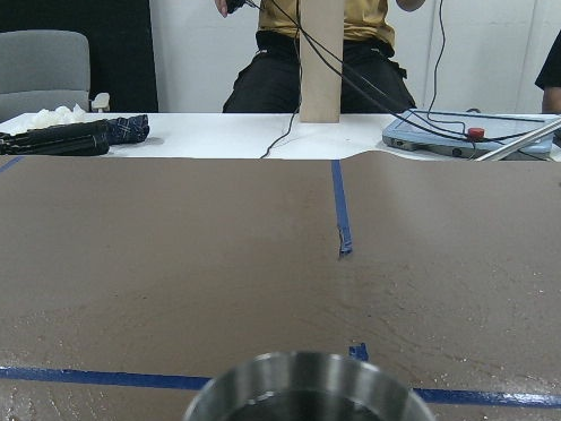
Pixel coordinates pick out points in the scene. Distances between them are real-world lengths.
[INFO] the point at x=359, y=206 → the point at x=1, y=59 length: 2124mm
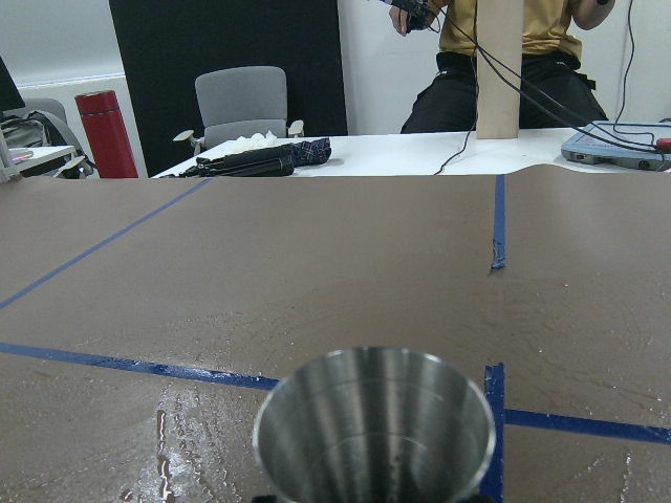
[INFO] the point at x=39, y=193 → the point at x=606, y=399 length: 790mm
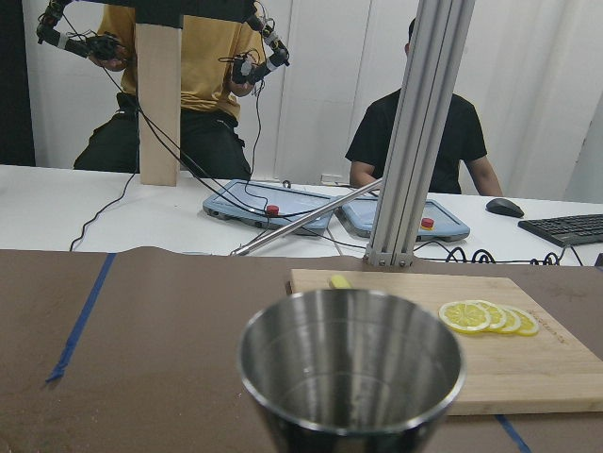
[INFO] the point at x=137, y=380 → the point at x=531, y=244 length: 1033mm
